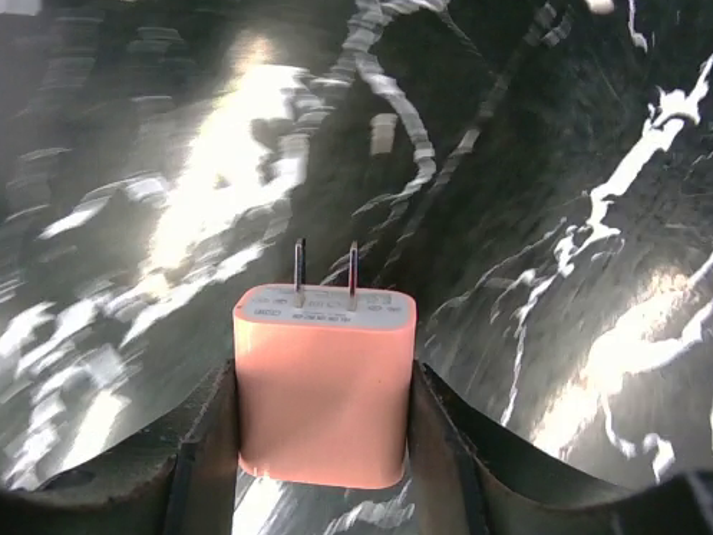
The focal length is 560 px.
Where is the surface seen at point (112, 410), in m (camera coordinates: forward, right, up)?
(0.206, -0.093, -0.054)

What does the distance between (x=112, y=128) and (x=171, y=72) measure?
0.03 meters

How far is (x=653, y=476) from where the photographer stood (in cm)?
18.3

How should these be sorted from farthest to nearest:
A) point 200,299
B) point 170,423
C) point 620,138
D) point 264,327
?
1. point 200,299
2. point 620,138
3. point 264,327
4. point 170,423

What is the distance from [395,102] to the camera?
165 millimetres

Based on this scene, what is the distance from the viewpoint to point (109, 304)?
0.20 m

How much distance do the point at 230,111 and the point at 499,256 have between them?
92 mm

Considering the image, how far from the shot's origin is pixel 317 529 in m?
0.21

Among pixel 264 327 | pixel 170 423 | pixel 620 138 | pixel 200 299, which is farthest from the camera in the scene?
pixel 200 299

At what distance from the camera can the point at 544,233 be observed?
16.8cm

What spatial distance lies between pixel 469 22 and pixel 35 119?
0.454ft

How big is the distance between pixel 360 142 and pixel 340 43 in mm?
28

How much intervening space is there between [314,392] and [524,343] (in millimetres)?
83

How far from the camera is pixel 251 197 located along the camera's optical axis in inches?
6.99

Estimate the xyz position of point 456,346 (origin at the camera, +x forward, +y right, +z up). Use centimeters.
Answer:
(18.1, 3.2, -2.5)

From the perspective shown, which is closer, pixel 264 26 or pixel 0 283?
pixel 264 26

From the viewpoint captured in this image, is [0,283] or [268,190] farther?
[0,283]

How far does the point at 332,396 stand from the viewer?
0.12 meters

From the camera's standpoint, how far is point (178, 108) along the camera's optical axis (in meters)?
0.17

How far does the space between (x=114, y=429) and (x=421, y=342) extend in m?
0.12

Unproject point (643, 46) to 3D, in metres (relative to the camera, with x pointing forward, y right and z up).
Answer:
(0.153, 0.075, 0.058)

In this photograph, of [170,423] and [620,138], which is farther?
[620,138]

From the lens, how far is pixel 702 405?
175 mm
